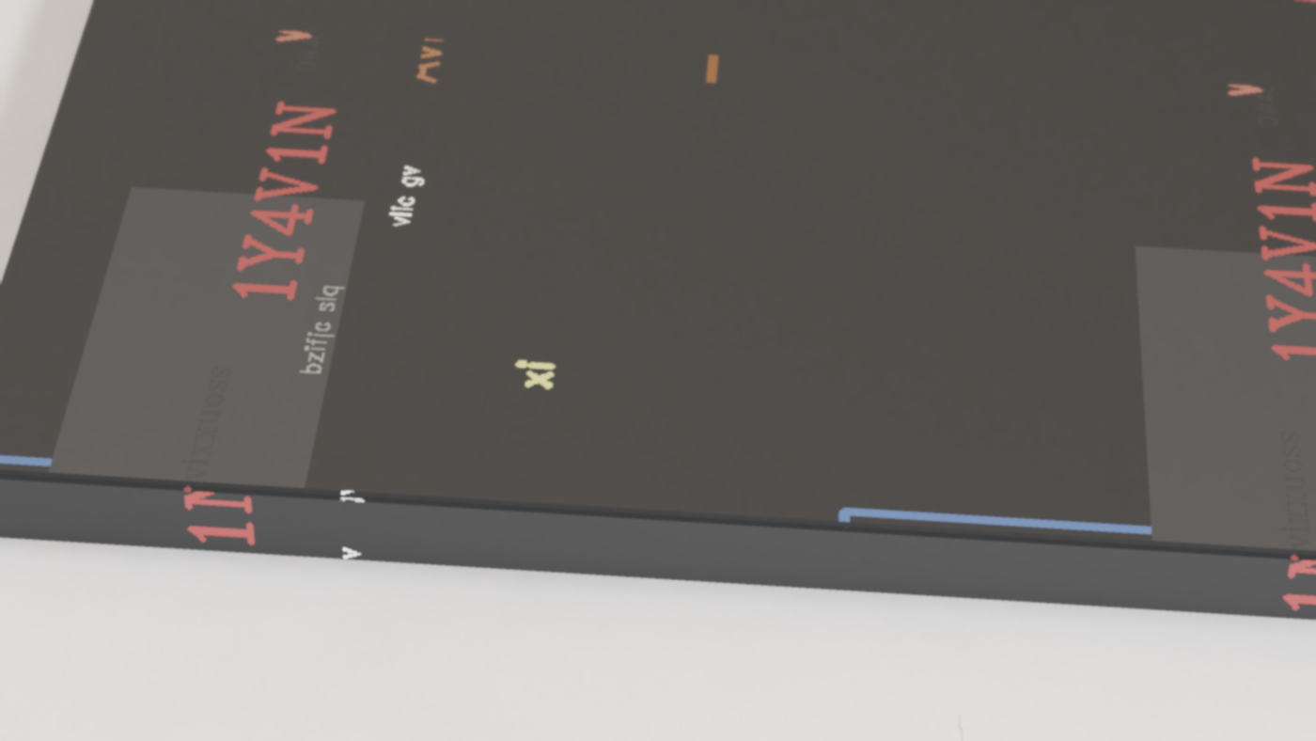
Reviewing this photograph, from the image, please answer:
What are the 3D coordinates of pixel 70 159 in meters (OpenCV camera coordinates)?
(-0.091, -0.033, 0.523)

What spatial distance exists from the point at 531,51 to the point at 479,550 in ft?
0.344

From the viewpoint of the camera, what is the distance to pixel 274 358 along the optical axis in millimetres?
489

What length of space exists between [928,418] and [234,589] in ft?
0.332

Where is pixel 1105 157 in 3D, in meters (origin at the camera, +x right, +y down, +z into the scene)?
(0.070, -0.033, 0.528)

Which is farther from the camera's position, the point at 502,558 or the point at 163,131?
the point at 163,131

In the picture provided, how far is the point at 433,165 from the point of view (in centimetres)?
52.3

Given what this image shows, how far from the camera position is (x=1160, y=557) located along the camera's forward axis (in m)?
0.466

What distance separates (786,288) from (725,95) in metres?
0.048

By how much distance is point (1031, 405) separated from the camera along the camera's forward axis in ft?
1.592

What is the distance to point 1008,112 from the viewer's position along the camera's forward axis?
536mm

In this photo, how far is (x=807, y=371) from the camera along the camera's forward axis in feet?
1.606

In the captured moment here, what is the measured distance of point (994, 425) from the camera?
48.2cm

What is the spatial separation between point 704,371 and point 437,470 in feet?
0.142

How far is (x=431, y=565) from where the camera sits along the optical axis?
1.564 feet

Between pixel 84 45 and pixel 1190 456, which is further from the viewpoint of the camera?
pixel 84 45

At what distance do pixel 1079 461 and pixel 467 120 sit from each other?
0.384 feet

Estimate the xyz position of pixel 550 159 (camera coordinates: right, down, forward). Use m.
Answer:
(-0.017, -0.033, 0.525)

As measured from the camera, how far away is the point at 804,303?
19.72 inches

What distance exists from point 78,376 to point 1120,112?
0.558 ft
